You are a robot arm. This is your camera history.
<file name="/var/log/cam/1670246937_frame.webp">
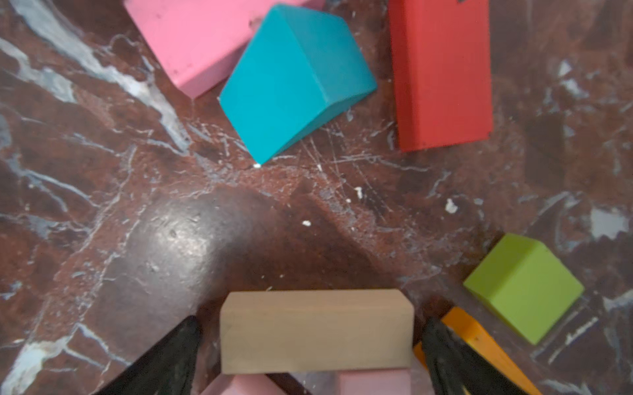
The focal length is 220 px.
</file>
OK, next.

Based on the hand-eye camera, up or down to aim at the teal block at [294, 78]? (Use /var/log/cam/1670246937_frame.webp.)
up
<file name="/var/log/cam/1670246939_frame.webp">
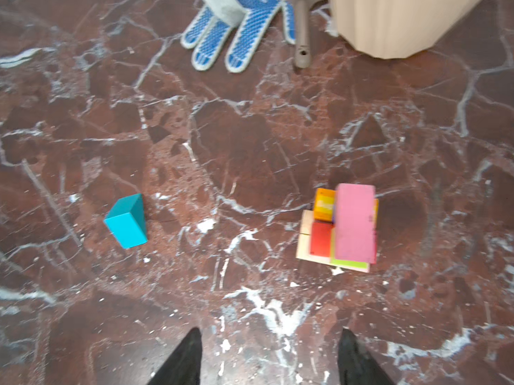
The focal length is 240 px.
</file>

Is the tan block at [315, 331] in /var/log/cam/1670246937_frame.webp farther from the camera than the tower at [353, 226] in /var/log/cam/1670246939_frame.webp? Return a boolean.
false
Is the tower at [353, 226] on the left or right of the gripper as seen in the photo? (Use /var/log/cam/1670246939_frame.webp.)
right
